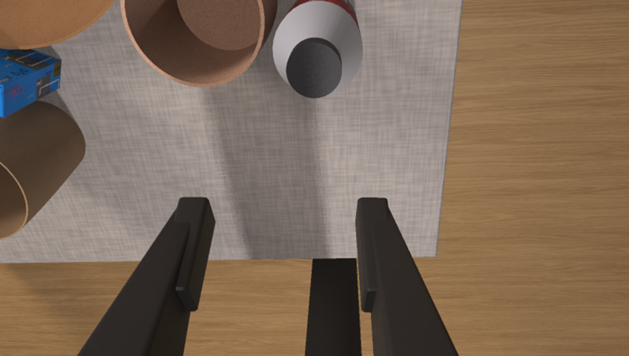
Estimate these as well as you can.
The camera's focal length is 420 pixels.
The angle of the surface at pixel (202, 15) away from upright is 90°.
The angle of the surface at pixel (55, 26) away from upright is 48°.
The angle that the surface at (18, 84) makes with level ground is 90°.
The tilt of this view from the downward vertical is 30°.
